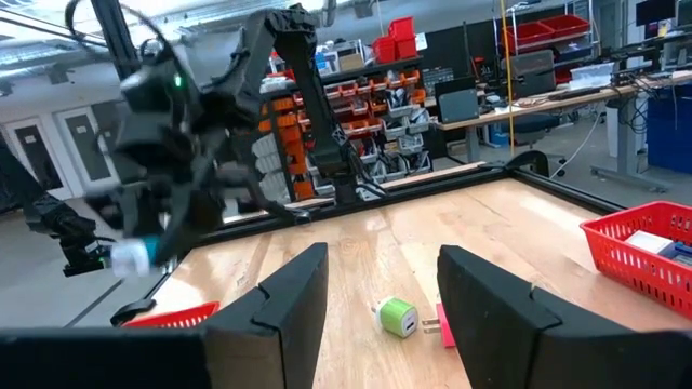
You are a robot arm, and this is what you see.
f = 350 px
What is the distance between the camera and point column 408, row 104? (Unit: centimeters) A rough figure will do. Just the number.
230

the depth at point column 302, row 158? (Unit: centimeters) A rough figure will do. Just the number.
268

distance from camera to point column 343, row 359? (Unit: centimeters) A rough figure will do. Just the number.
34

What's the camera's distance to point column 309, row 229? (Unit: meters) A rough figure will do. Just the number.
0.70

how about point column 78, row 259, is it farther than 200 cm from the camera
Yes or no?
No.

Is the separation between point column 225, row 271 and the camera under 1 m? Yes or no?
Yes.

